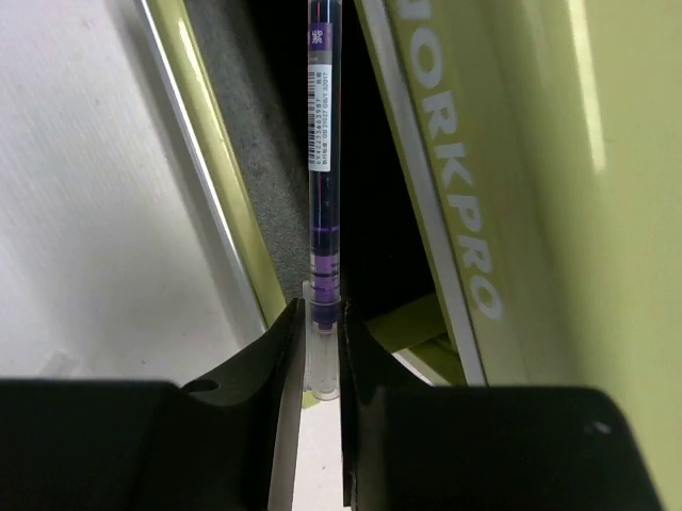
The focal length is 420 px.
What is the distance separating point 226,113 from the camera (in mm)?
260

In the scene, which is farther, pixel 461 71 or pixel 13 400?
pixel 461 71

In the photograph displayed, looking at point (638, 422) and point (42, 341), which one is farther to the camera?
point (42, 341)

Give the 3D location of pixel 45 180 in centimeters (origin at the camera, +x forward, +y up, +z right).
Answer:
(23.6, 4.7, -17.0)

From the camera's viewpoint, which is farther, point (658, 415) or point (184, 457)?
point (658, 415)

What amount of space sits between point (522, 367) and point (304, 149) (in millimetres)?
193

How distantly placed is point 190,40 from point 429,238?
133 mm

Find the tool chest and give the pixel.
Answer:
(533, 267)

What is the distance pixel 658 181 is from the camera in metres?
0.109

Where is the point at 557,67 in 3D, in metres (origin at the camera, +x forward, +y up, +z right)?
(0.097, 0.045, 0.051)

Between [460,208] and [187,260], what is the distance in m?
0.189

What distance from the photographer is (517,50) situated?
98 millimetres

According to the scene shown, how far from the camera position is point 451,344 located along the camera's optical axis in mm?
241

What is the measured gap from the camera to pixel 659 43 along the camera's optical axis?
10.0 cm

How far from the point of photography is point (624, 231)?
0.110 m

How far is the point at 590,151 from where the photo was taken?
0.103m

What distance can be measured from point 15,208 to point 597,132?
0.281 m

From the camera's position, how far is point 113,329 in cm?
26.3
